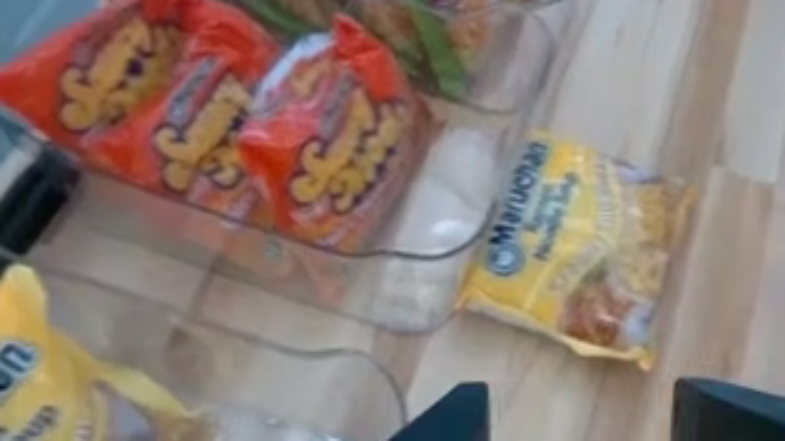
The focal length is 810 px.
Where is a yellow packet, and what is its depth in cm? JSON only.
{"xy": [566, 275], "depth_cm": 44.2}
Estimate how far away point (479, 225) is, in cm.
49.2
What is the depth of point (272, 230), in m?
0.419
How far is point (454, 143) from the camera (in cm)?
52.5
